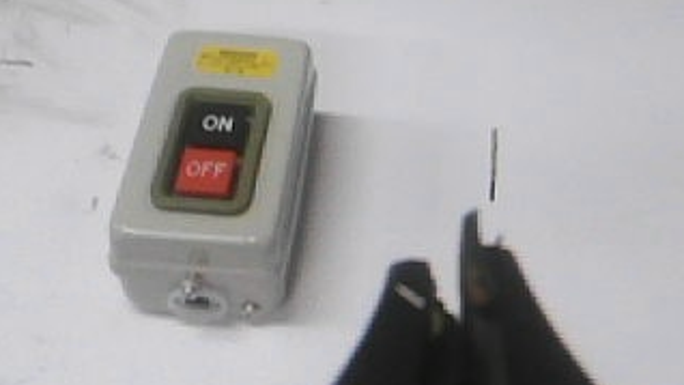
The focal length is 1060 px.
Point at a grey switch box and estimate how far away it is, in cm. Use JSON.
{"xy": [207, 211], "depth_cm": 34.7}
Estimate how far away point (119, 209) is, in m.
0.35
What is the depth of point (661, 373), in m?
0.38
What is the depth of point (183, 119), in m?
0.37
